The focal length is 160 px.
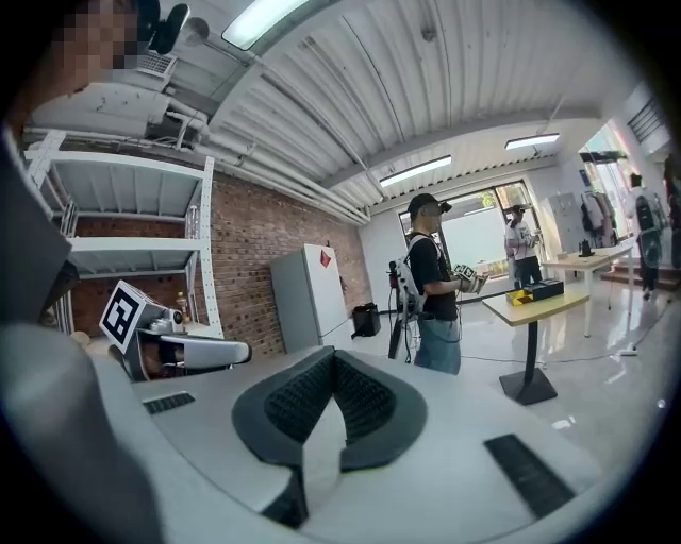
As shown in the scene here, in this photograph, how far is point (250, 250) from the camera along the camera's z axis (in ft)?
4.999

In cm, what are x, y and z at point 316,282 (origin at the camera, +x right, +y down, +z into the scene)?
(-19.2, 8.9, 140.7)

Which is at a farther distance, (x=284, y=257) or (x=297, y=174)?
(x=297, y=174)

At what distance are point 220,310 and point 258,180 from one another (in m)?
1.422

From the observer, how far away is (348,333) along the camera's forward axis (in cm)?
167.7

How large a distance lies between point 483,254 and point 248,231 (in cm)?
444.1

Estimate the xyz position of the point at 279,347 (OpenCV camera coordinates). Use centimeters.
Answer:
(-63.2, 81.8, 157.9)

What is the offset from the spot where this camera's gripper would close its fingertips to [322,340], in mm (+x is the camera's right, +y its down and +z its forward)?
(-125, 539, 1214)

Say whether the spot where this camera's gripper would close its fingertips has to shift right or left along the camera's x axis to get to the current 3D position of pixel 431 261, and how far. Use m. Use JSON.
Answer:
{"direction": "right", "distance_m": 0.504}

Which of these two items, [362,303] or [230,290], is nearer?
[230,290]

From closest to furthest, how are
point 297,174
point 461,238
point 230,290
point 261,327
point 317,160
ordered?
point 230,290, point 261,327, point 297,174, point 317,160, point 461,238

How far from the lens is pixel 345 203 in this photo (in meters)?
2.759

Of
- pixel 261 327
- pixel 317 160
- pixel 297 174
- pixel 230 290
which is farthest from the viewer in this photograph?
pixel 317 160

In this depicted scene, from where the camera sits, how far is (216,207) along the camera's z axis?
125.7cm

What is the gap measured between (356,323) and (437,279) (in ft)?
7.479

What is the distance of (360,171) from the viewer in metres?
2.154

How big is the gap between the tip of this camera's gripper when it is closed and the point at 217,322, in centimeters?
78.3

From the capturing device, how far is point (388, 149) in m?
1.915

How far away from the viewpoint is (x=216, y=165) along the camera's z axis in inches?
47.31

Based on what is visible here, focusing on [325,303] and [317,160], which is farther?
[317,160]

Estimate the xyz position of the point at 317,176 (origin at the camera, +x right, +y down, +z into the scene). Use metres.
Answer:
(-0.334, -1.546, 2.376)

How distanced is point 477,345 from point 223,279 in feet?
9.014

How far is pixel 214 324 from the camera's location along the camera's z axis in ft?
2.017

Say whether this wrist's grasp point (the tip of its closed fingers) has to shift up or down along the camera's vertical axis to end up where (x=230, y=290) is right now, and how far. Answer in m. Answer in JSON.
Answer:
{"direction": "down", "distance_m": 0.113}

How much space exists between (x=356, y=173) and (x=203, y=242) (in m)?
2.245

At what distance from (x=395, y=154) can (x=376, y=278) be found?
279.1cm

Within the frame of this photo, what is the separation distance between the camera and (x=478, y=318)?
6.821ft
